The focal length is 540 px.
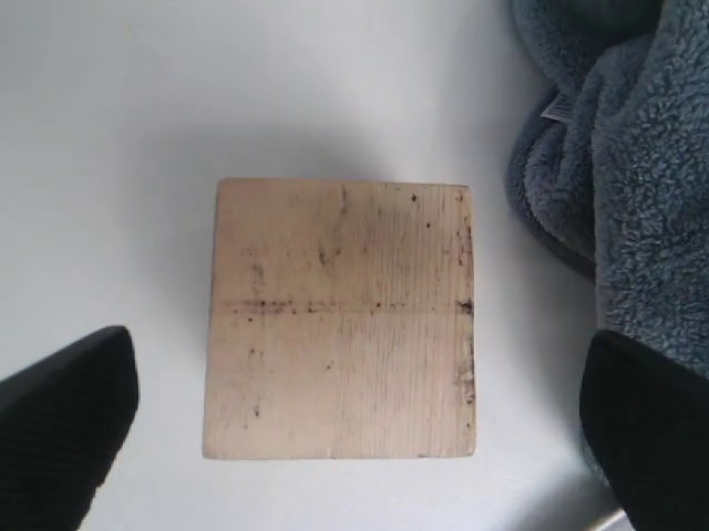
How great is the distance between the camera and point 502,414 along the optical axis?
238mm

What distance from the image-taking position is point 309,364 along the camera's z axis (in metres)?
0.15

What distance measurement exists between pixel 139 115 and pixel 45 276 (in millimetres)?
77

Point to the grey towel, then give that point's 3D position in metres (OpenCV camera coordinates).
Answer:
[634,198], at (0.088, -0.014, 0.172)

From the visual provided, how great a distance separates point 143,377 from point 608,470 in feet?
0.59

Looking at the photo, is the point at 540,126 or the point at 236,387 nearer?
the point at 236,387

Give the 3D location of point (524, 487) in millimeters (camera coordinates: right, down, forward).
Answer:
(73, 104, 235)

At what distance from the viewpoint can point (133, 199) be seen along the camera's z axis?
0.763 feet

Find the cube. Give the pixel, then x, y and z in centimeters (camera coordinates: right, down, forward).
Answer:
[340, 319], at (-0.4, 2.2, 15.7)

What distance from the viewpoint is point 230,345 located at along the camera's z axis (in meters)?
0.15

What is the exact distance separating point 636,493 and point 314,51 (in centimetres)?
20.8

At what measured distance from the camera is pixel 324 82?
245 millimetres

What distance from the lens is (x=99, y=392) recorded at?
10.5 centimetres

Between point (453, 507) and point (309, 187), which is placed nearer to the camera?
point (309, 187)

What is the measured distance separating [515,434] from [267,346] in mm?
136

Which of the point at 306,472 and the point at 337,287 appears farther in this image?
the point at 306,472

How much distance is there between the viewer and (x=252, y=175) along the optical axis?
23.8 cm

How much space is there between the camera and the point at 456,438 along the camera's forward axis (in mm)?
156

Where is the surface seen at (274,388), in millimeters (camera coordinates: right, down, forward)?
(-22, 41, 153)
